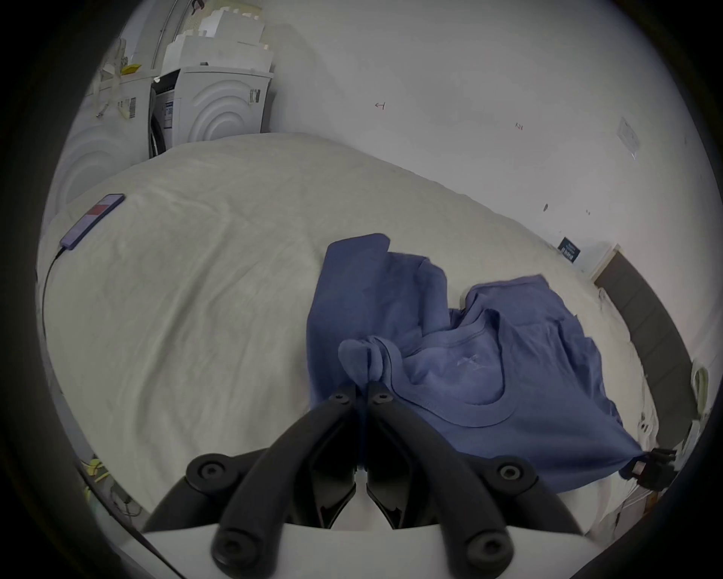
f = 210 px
[request] Checking: how far is the spot at pixel x=323, y=256 from my camera right now (cm)? Number only.
[reply] 24.9
[request] From where this photo was taken, how far away is the spot at pixel x=175, y=282 (cm)? Number only.
[reply] 16.3
[request] Does the gap between the lens and the spot at pixel x=463, y=320 exceed 46 cm? True or false?
[reply] false
[request] Is the separation between the spot at pixel x=393, y=421 and the camera under 14 cm? True or false?
[reply] true
